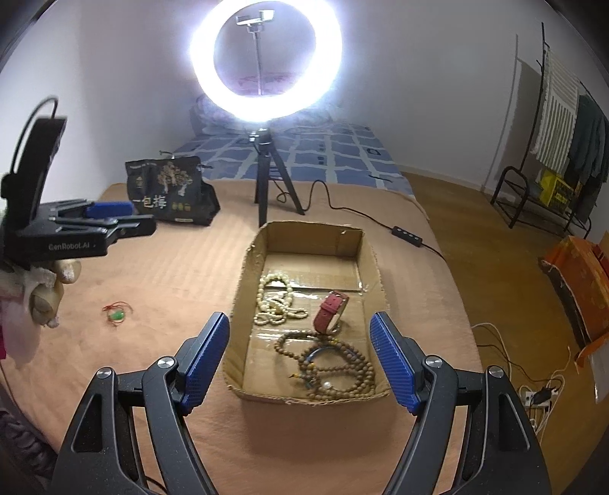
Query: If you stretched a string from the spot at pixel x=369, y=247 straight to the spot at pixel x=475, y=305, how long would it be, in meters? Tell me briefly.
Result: Around 0.742 m, point to point.
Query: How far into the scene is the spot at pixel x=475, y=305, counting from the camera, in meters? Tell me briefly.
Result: 0.722 m.
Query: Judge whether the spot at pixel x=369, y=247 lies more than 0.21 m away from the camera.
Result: yes
